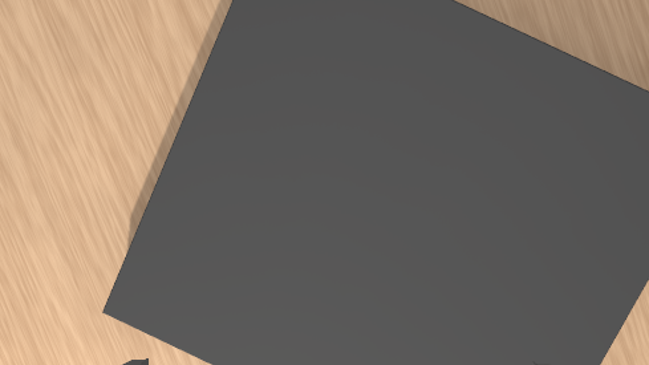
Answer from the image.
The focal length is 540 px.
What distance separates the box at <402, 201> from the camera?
25.2 cm
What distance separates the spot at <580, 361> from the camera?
25.2 cm
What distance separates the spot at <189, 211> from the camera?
26.4 cm
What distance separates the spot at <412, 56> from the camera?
24.4 cm
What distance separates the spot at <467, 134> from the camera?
24.6 cm
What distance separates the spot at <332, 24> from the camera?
24.6 cm
